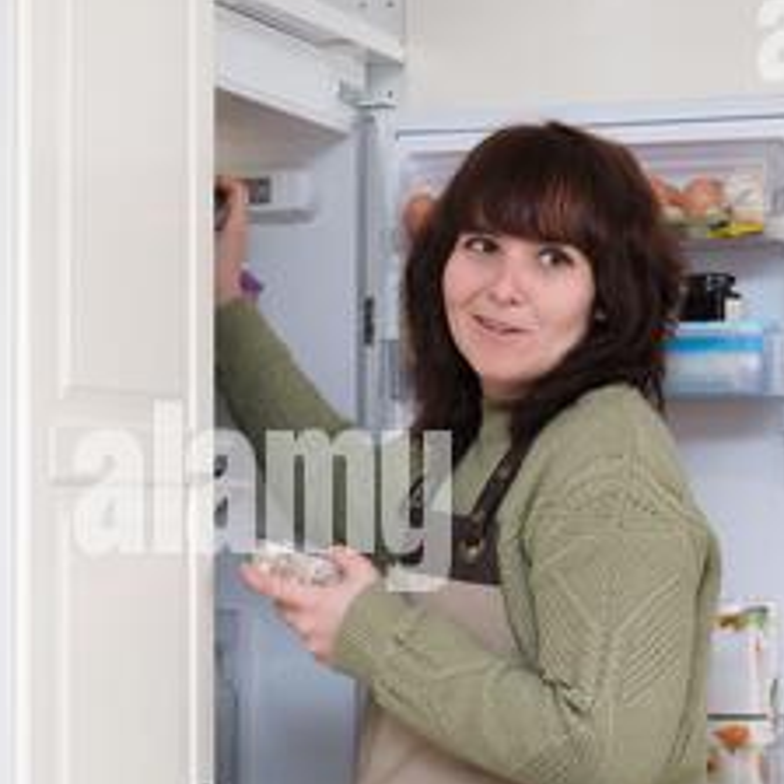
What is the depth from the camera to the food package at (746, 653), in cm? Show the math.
Edge pixels: (745, 604), (742, 718)
Real size across the line of sight ≈ 10.7 cm
Apparent size = √((745 − 742)² + (718 − 604)²) = 114 px
Focal length ≈ 2500 px
Distance = focal length × real size / apparent size = 2500 × 10.7 / 114 = 234.6 cm
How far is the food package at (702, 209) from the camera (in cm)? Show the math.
Edge pixels: (661, 207), (765, 202)
Real size across the line of sight ≈ 9.7 cm
Apparent size = √((765 − 661)² + (207 − 202)²) = 104 px
Distance = focal length × real size / apparent size = 2500 × 9.7 / 104 = 233.2 cm
